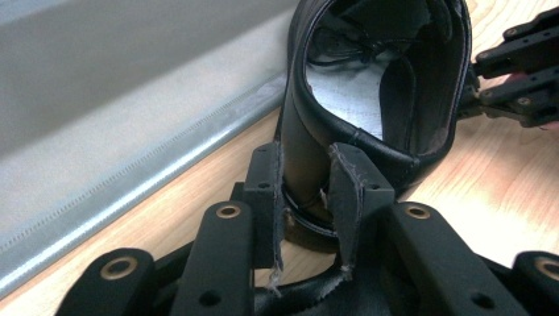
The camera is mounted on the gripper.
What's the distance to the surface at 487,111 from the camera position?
7.1 in from the camera.
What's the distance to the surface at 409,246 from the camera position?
2.4 in from the camera.
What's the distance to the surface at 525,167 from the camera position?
8.6 in from the camera.
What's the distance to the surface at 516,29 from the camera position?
7.7 in from the camera.
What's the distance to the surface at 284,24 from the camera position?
10.8 in from the camera.
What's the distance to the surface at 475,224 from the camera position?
7.6 in from the camera.
